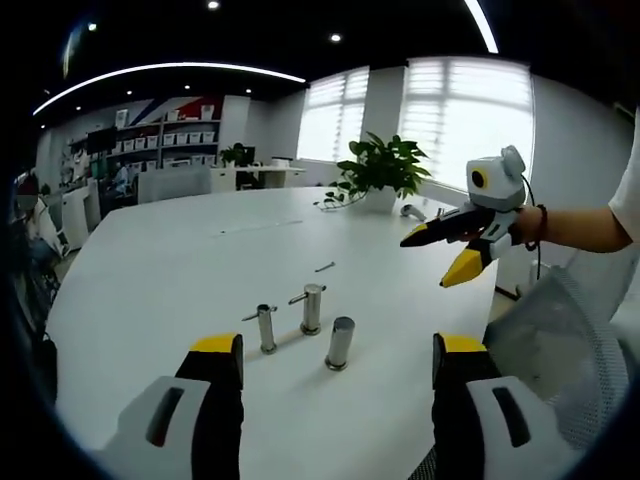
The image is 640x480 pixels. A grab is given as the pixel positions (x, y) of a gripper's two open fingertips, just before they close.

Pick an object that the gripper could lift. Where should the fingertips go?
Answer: [[319, 339], [359, 347]]

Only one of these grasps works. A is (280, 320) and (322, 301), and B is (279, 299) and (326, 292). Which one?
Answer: A

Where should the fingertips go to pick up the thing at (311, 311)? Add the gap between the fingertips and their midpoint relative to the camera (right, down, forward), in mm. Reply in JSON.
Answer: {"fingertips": [[298, 304], [325, 310]], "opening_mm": 33, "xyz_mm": [-27, 75, 245]}

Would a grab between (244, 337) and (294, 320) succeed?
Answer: No

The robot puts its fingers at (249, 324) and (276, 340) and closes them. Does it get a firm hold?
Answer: Yes

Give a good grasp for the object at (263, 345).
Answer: [[247, 324], [280, 335]]

